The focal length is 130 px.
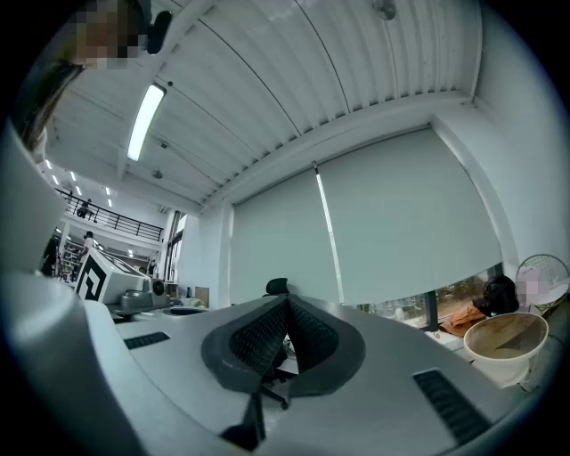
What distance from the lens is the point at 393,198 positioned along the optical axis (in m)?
1.15

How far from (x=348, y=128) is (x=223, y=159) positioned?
1.90 meters

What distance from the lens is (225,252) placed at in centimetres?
216.5

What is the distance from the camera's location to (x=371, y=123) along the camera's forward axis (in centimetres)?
124.0

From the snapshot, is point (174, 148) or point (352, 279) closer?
point (352, 279)

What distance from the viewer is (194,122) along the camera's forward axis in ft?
4.11

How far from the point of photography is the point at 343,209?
1.41 metres

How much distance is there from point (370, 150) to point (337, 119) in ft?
1.89

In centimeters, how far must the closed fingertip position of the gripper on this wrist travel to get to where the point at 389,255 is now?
134.1

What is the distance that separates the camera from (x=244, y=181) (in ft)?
6.82

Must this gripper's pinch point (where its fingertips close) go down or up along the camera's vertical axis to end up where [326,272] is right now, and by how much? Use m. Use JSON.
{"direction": "down", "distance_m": 0.390}

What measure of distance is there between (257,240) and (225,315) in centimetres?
191.8

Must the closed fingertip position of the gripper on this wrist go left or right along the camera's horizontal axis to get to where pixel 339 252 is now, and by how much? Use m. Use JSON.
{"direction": "right", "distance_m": 0.527}

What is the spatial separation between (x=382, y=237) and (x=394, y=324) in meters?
1.37

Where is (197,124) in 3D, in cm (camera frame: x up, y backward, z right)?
(138.5, -128.8, -119.5)

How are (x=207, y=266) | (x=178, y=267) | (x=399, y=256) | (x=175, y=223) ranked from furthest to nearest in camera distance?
(x=175, y=223) → (x=178, y=267) → (x=207, y=266) → (x=399, y=256)

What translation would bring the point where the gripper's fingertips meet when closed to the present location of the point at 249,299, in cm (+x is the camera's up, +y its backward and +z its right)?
(-92.3, -161.1, -53.4)

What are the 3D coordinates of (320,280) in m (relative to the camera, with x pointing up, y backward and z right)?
(-0.522, -1.330, 0.328)

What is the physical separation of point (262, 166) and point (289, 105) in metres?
0.93

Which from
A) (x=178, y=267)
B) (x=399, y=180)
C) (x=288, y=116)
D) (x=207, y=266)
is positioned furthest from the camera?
(x=178, y=267)

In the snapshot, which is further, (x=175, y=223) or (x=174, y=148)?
(x=175, y=223)

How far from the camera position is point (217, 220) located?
7.797ft

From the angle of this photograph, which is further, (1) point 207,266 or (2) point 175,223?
(2) point 175,223

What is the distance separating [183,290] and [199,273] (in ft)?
2.91

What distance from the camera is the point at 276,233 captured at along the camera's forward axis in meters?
1.80

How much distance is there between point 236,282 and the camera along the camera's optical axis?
6.378ft

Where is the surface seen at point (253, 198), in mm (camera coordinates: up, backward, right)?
(560, -2296, -621)
